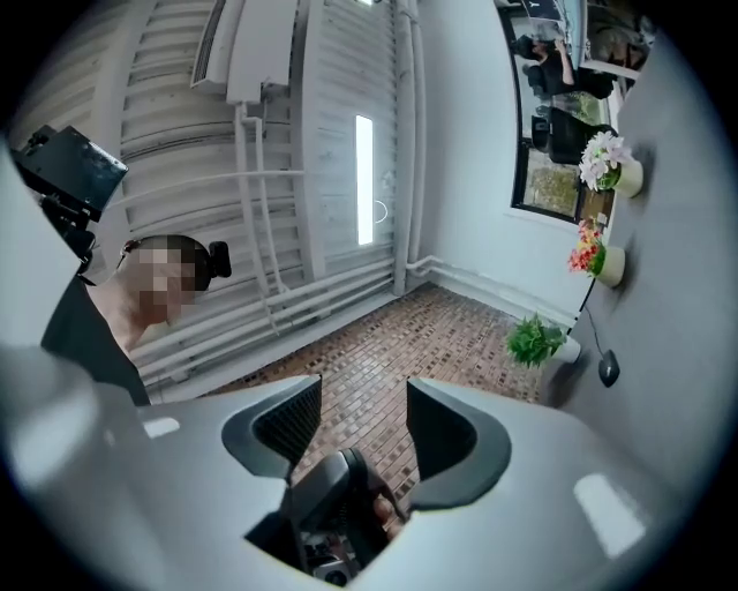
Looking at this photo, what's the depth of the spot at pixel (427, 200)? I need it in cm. 242.6
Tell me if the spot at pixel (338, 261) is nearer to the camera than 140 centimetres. No
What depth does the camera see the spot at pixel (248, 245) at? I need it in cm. 149.3
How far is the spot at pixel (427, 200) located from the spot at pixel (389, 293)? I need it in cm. 157.5
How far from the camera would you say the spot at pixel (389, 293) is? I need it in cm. 266.8
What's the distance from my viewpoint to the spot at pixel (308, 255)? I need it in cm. 177.1
